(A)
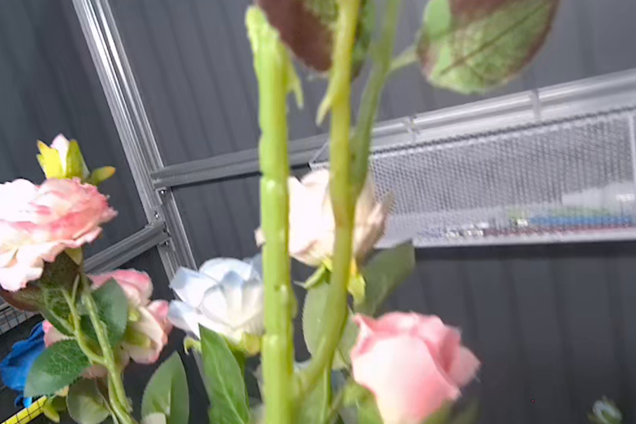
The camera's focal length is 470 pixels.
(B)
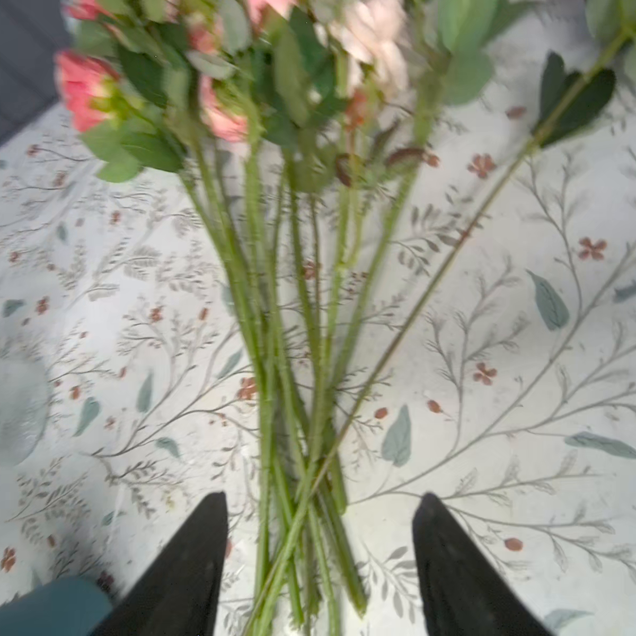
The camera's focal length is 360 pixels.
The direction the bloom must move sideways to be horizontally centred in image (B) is right.
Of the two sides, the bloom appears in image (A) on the right.
